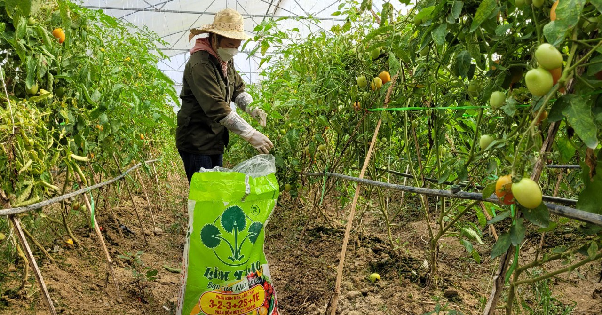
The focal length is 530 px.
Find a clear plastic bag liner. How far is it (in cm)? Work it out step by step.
Position in the image: (251, 166)
Edge pixels: (199, 171), (275, 164)
Size in pixels = √((275 − 199)² + (171 − 164)²) = 76 px
Real size ≈ 42.7 cm
Depth = focal length × real size / size in pixels = 530 × 42.7 / 76 = 297.8 cm
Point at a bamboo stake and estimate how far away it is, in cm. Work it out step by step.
Position in the image: (100, 238)
Edge pixels: (77, 173), (120, 297)
Size in pixels = √((120 − 77)² + (297 − 173)²) = 131 px
Real size ≈ 68.1 cm
Depth = focal length × real size / size in pixels = 530 × 68.1 / 131 = 275.5 cm
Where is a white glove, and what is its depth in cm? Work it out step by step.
Position in the image: (247, 132)
Edge pixels: (225, 116), (270, 149)
Size in pixels = √((270 − 225)² + (149 − 116)²) = 56 px
Real size ≈ 34.8 cm
Depth = focal length × real size / size in pixels = 530 × 34.8 / 56 = 329.4 cm
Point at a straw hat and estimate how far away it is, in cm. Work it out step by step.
Position in the image: (224, 26)
Edge pixels: (190, 30), (244, 23)
Size in pixels = √((244 − 190)² + (30 − 23)²) = 54 px
Real size ≈ 36.3 cm
Depth = focal length × real size / size in pixels = 530 × 36.3 / 54 = 356.3 cm
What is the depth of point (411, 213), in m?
4.66
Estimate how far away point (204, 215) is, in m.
2.66
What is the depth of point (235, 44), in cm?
357.6
